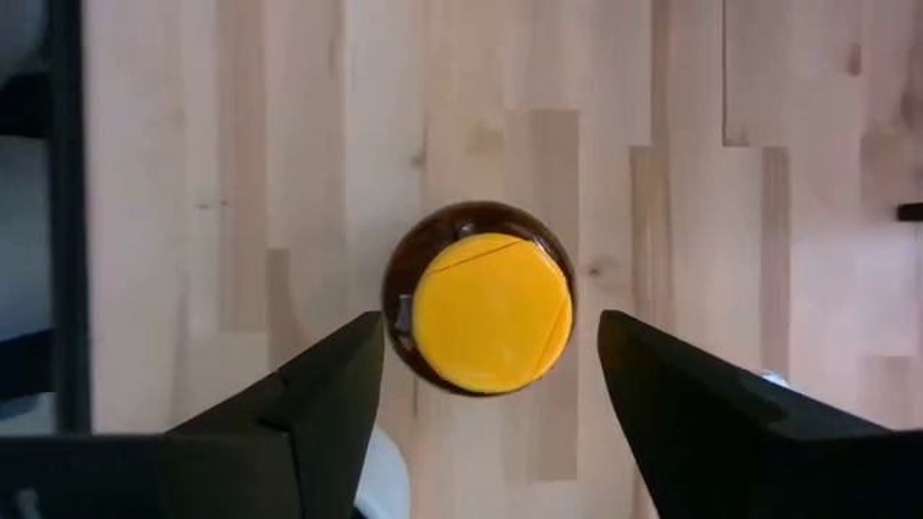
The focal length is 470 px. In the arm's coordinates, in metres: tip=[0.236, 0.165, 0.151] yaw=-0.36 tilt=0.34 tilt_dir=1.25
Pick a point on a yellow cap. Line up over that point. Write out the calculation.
Yellow cap: pixel (492, 297)
Where the gripper would land: (496, 322)
Offset right in the image ≈ -0.002 m
Offset up in the image ≈ 0.007 m
Image right, in the arm's axes = (cos(yaw), sin(yaw)) = (cos(-0.36), sin(-0.36)) = (0.936, -0.352)
Image up, in the arm's axes = (-sin(yaw), cos(yaw)) = (0.352, 0.936)
Move = offset right × image right + offset up × image up = -0.002 × (0.936, -0.352) + 0.007 × (0.352, 0.936) = (0.001, 0.007) m
Target = tip + move = (0.236, 0.165) + (0.001, 0.007) = (0.237, 0.172) m
Distance to move = √(0.001² + 0.007²) = 0.007 m
Lined up before moving (within 0.02 m)? 0.007 < 0.02, so yes
